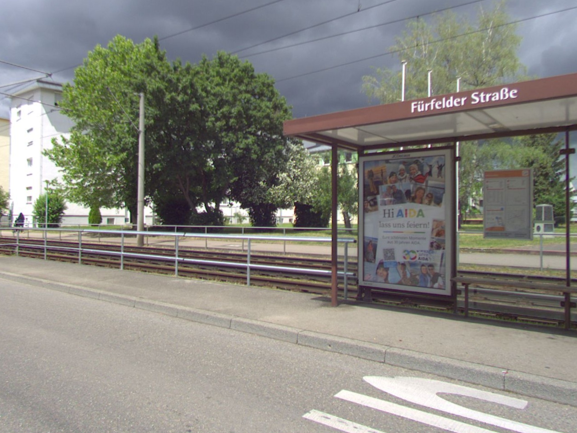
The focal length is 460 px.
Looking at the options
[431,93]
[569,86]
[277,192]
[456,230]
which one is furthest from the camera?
[277,192]

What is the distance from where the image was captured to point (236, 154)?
82.9ft

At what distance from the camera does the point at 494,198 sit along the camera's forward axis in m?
5.85

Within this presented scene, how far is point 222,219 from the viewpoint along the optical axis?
28.4 meters

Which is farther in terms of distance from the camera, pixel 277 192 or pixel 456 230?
pixel 277 192

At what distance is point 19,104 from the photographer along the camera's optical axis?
4210cm

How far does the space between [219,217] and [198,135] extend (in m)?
5.48

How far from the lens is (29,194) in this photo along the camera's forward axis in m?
39.5

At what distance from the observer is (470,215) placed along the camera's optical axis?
6.09 m

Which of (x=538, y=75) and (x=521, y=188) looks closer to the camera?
(x=538, y=75)

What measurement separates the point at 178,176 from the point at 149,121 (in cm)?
405

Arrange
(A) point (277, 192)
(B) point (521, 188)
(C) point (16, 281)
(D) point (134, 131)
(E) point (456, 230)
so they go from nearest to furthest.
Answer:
(B) point (521, 188) < (E) point (456, 230) < (C) point (16, 281) < (D) point (134, 131) < (A) point (277, 192)

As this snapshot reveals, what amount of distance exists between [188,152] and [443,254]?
73.1 ft

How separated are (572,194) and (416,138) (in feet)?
6.31

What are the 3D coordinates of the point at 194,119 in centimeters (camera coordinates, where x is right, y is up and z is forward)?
(-518, 522, 2460)

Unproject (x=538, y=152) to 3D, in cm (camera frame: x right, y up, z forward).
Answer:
(1588, 399, 3079)

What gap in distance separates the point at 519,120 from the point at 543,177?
0.70 m

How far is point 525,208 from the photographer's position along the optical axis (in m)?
5.69

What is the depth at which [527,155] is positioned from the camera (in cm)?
3148

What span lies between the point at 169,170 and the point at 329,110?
21.9 metres

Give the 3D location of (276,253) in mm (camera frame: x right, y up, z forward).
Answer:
(-476, -1318, 17118)

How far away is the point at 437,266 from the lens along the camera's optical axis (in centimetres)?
626

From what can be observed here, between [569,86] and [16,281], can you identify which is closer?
[569,86]
